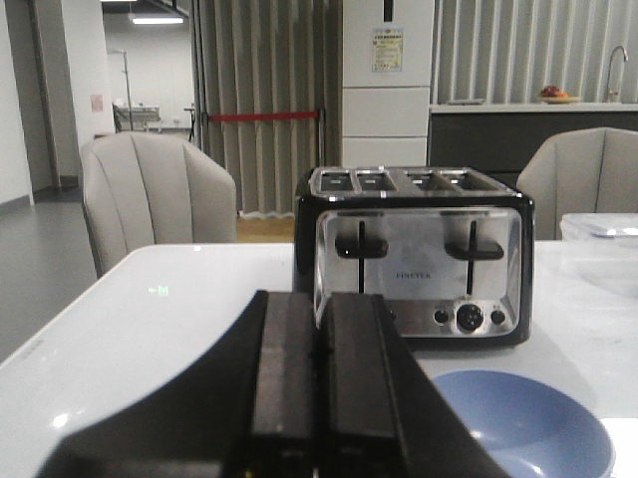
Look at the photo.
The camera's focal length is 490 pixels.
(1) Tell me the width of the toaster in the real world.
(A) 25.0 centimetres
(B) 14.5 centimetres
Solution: A
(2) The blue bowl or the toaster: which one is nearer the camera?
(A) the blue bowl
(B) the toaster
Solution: A
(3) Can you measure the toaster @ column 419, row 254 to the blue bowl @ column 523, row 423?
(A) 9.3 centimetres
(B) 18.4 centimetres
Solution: B
